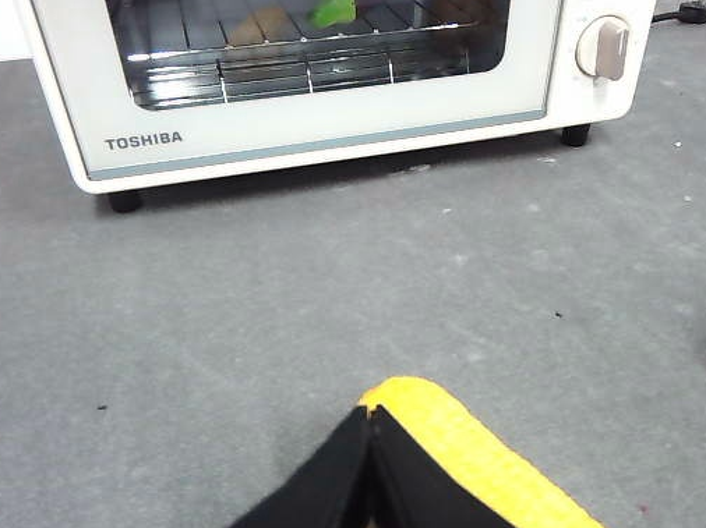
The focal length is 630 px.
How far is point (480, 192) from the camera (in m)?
0.414
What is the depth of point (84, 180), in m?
0.363
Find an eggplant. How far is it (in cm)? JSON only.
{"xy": [332, 3], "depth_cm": 35.1}
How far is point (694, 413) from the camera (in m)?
0.266
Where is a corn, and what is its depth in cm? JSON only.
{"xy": [484, 464], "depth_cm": 18.3}
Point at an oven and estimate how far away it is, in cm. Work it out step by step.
Position in the image: (329, 109)
Endpoints: (42, 88), (635, 88)
Size in the image = 635 − 42 = 593 px
Real size ≈ 35.8 cm
Distance = focal length × real size ÷ size in the image = 630 × 35.8 ÷ 593 = 38.0 cm
